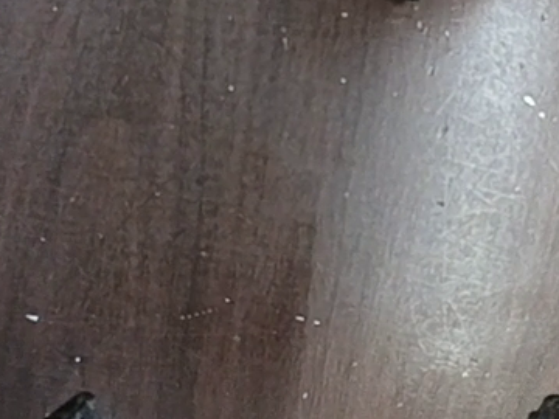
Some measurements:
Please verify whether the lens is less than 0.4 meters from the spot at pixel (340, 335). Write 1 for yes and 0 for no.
1
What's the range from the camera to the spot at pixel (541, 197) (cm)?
Somewhere near 17.2 centimeters.
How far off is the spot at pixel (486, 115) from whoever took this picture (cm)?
The depth is 16.9 centimeters.
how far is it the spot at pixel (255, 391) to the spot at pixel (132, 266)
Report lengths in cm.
Around 6.0 centimeters.
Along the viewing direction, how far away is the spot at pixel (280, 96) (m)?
The depth is 0.166 meters.
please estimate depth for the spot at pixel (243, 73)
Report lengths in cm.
It's roughly 16.5 centimeters from the lens.
